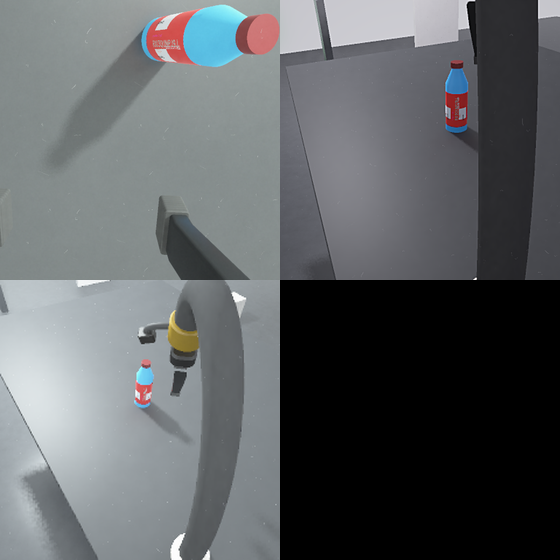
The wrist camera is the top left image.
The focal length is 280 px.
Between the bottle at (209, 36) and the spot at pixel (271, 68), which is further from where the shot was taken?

That would be the spot at pixel (271, 68).

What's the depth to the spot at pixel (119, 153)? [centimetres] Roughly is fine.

The spot at pixel (119, 153) sits about 42 centimetres away.

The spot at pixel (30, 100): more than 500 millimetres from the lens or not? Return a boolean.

False

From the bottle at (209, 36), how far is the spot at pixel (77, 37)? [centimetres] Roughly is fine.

Straight line: 17 centimetres.

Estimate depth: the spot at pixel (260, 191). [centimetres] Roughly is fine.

Roughly 55 centimetres from the viewpoint.

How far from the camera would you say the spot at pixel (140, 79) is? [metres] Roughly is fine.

Maybe 0.40 metres.

